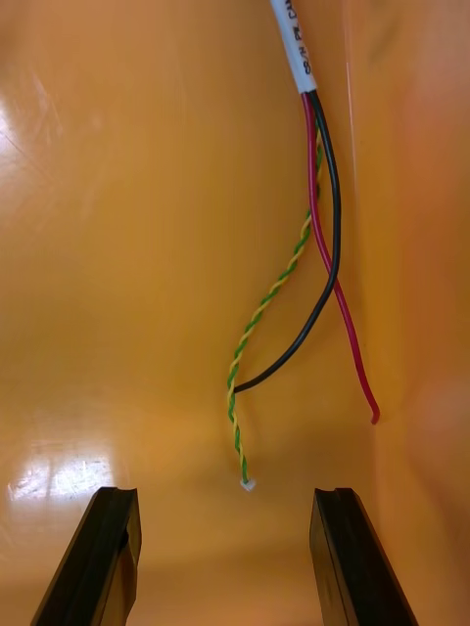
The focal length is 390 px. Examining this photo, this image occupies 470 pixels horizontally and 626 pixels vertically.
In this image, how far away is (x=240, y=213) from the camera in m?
0.106

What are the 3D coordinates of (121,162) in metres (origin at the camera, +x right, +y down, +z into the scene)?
(-0.028, -0.040, 0.102)

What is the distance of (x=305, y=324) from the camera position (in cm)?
10.7

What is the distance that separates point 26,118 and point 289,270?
0.080 meters

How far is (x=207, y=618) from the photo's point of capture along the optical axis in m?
0.150

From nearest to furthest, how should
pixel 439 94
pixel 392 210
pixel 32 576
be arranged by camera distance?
pixel 439 94 → pixel 392 210 → pixel 32 576

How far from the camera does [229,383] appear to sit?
119 millimetres

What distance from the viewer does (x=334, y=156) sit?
0.323ft

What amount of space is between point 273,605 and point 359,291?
127mm

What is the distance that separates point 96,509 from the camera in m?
0.093

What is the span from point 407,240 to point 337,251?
0.018 meters

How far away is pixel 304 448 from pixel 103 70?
125 mm

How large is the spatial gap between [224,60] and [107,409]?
4.13 inches

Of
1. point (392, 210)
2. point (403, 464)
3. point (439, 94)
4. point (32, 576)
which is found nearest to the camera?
point (439, 94)

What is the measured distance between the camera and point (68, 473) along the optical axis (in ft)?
0.428

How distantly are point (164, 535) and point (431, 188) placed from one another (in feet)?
0.453

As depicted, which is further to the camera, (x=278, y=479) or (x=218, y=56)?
(x=278, y=479)

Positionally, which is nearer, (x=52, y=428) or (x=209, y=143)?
(x=209, y=143)

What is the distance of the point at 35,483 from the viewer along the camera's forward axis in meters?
0.132

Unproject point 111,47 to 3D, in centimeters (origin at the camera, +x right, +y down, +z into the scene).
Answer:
(-2.9, -6.6, 9.4)

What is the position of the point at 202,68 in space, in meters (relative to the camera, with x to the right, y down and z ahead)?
(-0.006, -0.061, 0.096)

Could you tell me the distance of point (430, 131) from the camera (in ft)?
0.241
